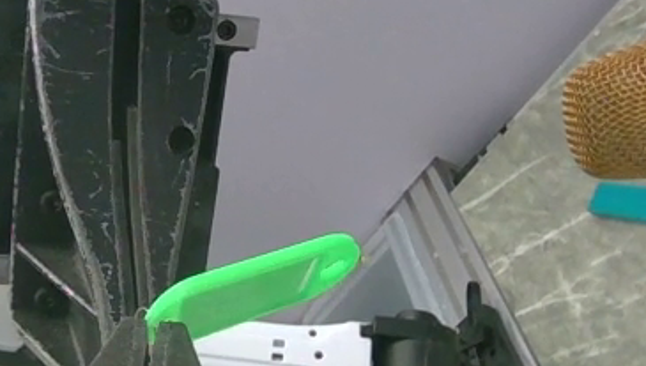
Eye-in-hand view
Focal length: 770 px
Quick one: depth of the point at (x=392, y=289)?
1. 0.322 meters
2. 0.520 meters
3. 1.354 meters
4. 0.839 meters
4
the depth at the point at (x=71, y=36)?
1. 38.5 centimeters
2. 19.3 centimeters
2
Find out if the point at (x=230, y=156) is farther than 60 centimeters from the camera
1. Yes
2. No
1
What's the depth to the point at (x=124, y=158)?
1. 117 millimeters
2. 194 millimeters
2
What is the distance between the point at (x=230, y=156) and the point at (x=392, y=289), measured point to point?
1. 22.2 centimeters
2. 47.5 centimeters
1
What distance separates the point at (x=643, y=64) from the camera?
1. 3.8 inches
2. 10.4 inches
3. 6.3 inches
2
